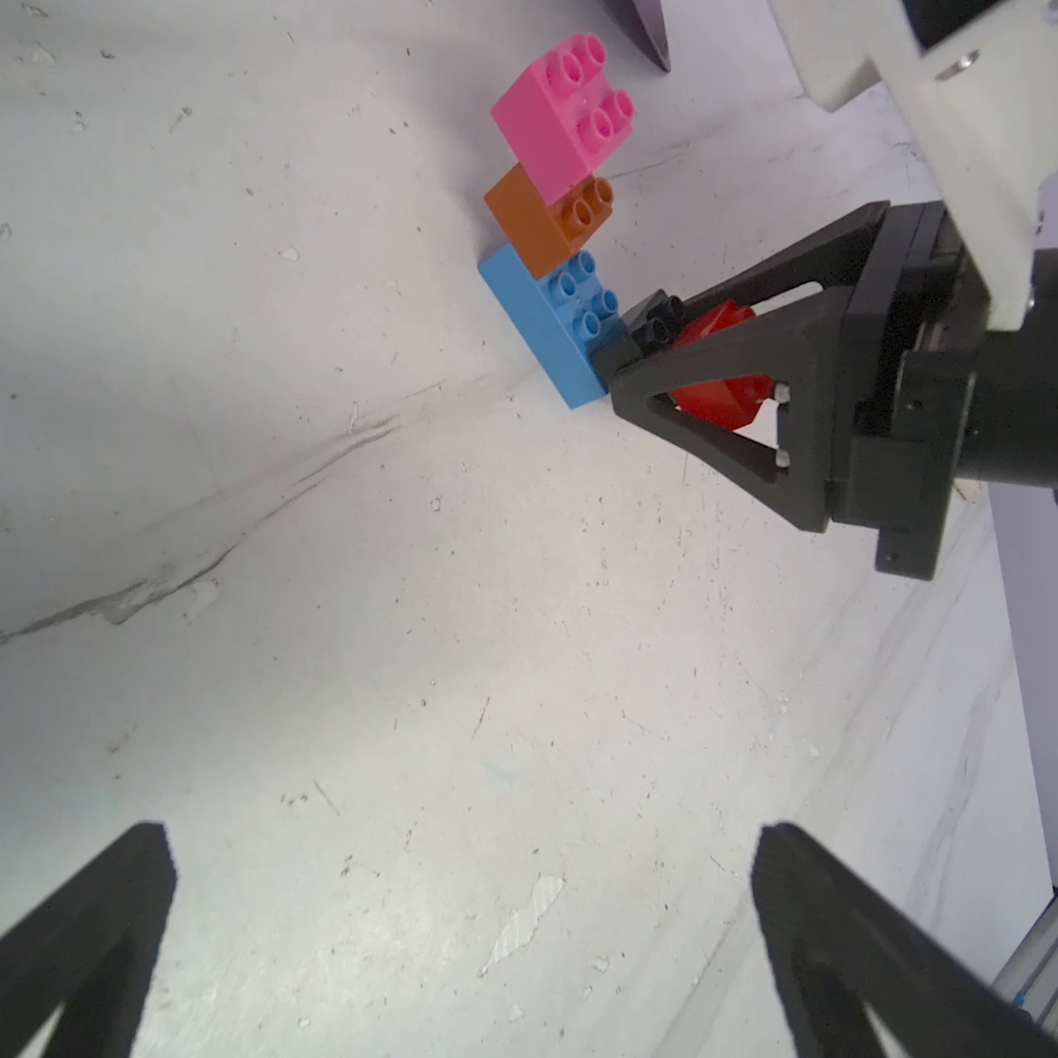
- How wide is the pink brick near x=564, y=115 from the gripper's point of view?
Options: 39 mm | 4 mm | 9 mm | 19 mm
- 39 mm
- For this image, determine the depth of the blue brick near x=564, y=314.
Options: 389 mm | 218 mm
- 218 mm
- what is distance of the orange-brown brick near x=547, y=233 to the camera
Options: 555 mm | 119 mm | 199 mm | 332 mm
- 199 mm
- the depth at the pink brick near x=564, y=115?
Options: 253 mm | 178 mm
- 178 mm
